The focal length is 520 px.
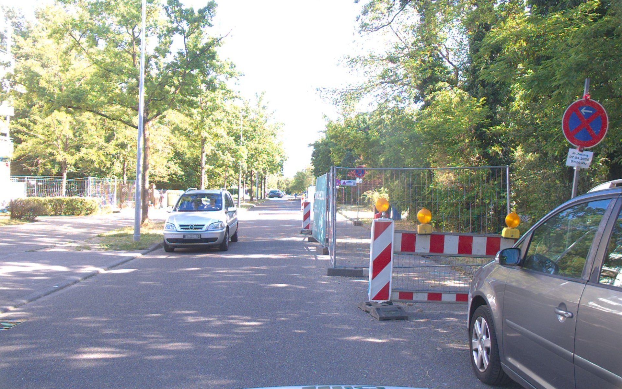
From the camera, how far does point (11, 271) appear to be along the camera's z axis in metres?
9.77

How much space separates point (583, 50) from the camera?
755 cm

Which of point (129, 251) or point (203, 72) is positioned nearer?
point (129, 251)

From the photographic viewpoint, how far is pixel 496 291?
425 centimetres

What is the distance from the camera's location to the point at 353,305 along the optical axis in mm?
7210

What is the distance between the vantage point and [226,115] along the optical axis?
3522cm

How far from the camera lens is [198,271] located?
34.0ft

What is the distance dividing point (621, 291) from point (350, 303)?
4.96m

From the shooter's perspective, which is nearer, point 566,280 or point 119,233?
point 566,280

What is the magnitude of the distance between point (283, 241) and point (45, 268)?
294 inches

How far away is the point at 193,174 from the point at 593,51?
202ft

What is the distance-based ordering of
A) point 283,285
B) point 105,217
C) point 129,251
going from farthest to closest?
point 105,217 > point 129,251 > point 283,285

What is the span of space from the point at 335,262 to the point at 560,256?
27.7ft

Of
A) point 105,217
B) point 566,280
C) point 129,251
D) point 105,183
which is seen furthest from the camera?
point 105,183

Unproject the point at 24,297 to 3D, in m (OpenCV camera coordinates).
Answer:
(-4.28, 1.48, 7.68)

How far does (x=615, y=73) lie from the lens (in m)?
6.67

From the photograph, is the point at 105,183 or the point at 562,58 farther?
the point at 105,183

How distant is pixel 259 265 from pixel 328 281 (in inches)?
90.3

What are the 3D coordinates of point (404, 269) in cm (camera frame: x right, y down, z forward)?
(186, 156, 1095)

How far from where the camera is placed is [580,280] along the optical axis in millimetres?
3159

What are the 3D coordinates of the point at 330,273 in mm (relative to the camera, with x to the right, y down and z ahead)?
(271, 1491, 9955)

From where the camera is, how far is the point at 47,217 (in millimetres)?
22473

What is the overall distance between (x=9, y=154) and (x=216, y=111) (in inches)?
458
